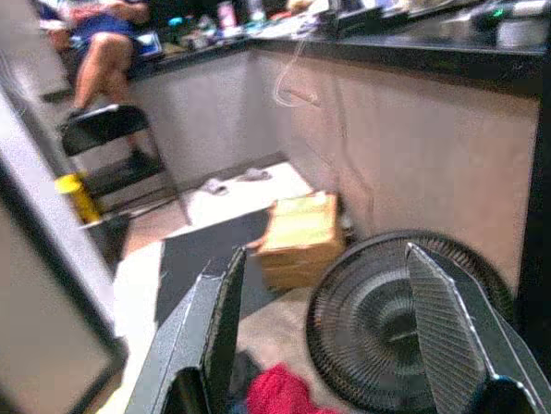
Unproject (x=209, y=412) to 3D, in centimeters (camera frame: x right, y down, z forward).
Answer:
(-1.3, 3.9, 7.1)

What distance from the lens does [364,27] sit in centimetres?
104.9

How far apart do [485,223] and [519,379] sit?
2.322 feet

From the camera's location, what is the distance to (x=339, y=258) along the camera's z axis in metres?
0.582

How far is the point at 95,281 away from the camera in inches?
46.28

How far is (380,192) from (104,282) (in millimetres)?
919

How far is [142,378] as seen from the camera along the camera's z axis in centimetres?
6.7

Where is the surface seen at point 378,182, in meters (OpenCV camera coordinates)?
(0.292, -0.068, 1.072)

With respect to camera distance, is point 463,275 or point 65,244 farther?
point 65,244

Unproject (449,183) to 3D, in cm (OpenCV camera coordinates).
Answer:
(35.0, -4.6, 75.7)

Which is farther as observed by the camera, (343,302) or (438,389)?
(343,302)

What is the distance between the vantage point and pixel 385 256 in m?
0.588

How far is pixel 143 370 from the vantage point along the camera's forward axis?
68 mm

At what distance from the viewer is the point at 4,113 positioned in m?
0.997

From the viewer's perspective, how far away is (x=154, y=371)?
67mm

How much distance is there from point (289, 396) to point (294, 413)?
0.021 metres

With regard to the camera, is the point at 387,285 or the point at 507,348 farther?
the point at 387,285

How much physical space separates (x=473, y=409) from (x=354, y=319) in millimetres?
563

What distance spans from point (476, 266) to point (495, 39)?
1.166 ft

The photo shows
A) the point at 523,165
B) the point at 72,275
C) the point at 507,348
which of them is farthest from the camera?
the point at 72,275

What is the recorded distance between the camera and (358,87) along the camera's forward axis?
3.380 feet

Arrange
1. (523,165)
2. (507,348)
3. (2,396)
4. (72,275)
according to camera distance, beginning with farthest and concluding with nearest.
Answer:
1. (72,275)
2. (2,396)
3. (523,165)
4. (507,348)

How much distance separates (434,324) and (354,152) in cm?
113.5
